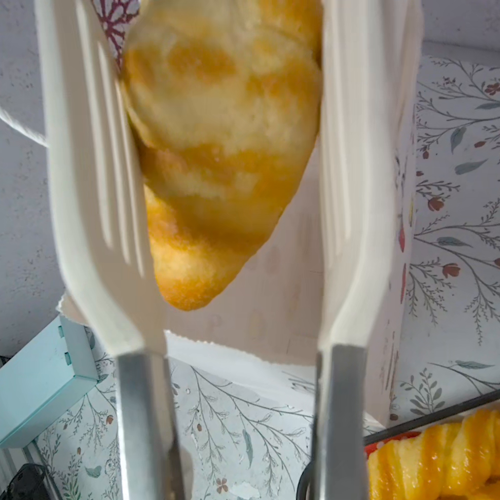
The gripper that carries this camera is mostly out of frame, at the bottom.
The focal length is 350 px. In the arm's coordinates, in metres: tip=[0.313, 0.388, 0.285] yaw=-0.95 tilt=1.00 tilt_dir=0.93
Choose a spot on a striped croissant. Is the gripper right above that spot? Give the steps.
Striped croissant: at (497, 484)
Going straight down, the gripper lands at: (371, 484)
Offset right in the image ≈ 0.091 m
Offset up in the image ≈ 0.000 m
Image right, in the arm's axes = (cos(yaw), sin(yaw)) = (cos(-0.95), sin(-0.95)) = (0.582, -0.813)
Image up, in the arm's axes = (-sin(yaw), cos(yaw)) = (0.813, 0.582)
Move = offset right × image right + offset up × image up = 0.091 × (0.582, -0.813) + 0.000 × (0.813, 0.582) = (0.053, -0.074) m
New position = tip + move = (0.313, 0.388) + (0.053, -0.074) = (0.366, 0.314) m
Length of the move = √(0.053² + (-0.074)²) = 0.091 m
Lined up (within 0.02 m)? 0.091 ≥ 0.02, so no
